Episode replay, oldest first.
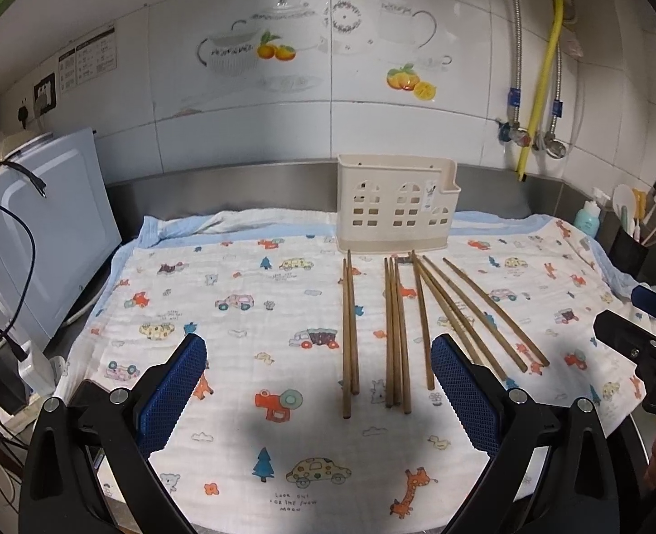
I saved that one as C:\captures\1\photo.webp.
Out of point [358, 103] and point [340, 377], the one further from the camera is point [358, 103].
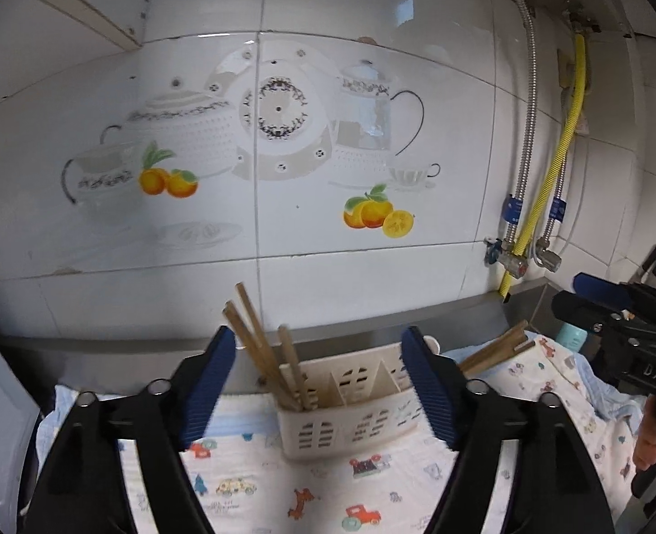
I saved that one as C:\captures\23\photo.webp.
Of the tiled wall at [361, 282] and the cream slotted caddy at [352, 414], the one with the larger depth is the tiled wall.
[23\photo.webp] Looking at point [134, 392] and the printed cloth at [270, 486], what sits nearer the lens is the printed cloth at [270, 486].
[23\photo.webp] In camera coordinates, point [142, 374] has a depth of 0.30 meters.
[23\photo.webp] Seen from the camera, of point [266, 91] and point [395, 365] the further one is point [395, 365].
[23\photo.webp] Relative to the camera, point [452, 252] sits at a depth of 0.40 meters.
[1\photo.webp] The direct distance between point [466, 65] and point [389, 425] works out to 0.60 meters.
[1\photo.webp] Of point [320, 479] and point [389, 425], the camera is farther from point [389, 425].
